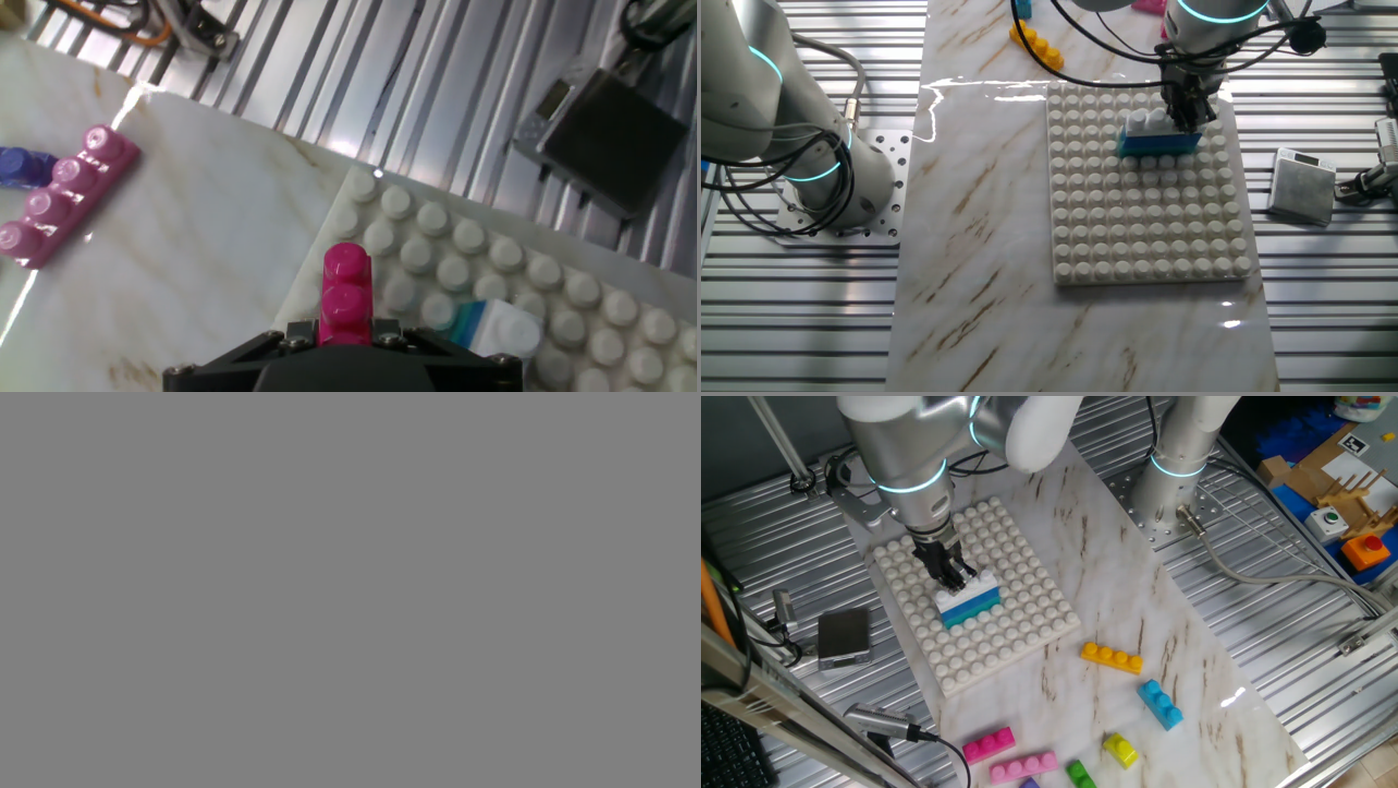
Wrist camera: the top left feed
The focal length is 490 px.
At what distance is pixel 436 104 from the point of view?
1.495 feet

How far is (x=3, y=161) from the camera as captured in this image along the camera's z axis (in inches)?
15.07

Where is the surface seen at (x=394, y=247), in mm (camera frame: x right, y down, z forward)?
(33, 44, 382)

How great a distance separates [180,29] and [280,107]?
106 mm

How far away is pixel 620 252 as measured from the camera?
43.3 cm

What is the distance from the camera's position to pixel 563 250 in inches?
16.82

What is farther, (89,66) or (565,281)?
(89,66)

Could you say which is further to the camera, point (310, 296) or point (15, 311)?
point (15, 311)

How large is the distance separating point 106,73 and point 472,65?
335mm

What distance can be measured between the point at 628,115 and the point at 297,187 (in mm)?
304

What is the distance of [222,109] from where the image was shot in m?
0.44

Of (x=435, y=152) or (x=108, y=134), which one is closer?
(x=108, y=134)

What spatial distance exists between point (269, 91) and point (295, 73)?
31 mm

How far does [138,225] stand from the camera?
413 millimetres

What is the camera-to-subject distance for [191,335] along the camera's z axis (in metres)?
0.40

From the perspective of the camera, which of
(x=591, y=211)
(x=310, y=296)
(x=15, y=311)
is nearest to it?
(x=310, y=296)

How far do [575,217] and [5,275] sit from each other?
0.48 meters

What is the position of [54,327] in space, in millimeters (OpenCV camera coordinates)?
(-236, 108, 392)

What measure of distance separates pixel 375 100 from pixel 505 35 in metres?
0.14

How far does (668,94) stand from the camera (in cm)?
47.0

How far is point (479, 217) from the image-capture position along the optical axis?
0.43 meters

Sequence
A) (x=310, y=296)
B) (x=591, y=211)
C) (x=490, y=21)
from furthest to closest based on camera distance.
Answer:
(x=490, y=21)
(x=591, y=211)
(x=310, y=296)

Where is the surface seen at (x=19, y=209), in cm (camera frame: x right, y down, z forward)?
(-27.8, 1.5, 41.2)
